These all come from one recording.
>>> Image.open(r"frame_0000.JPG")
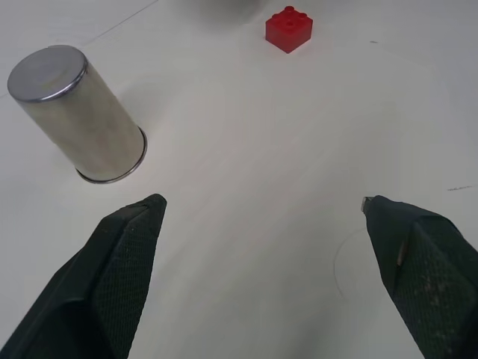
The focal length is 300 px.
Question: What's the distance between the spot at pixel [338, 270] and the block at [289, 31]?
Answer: roughly 20.7 cm

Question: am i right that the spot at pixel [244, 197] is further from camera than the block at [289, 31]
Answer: no

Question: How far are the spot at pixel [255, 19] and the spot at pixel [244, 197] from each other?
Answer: roughly 20.0 cm

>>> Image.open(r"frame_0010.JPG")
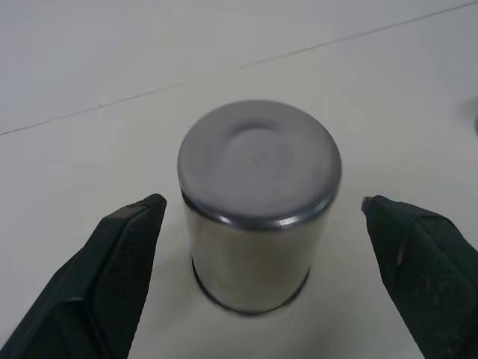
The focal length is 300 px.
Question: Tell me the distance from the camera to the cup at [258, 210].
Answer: roughly 7.5 cm

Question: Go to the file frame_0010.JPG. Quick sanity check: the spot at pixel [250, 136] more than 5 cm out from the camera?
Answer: yes

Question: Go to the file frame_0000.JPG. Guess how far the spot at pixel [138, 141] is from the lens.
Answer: roughly 23.1 cm

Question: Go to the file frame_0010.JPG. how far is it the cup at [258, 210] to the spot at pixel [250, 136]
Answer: roughly 2.5 cm

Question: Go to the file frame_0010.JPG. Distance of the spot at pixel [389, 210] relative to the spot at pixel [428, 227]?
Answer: roughly 1.4 cm

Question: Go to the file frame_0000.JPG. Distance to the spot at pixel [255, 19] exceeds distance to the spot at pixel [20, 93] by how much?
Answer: roughly 13.8 cm

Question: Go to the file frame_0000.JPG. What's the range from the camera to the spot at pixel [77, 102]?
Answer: roughly 17.1 cm

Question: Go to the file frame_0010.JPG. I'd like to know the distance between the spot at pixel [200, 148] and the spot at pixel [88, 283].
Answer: roughly 4.6 cm

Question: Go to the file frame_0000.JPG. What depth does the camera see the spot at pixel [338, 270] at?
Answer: roughly 16.9 cm

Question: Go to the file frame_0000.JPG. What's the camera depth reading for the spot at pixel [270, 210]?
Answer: roughly 20.3 cm

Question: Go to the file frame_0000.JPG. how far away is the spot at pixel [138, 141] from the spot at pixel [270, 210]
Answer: roughly 11.5 cm

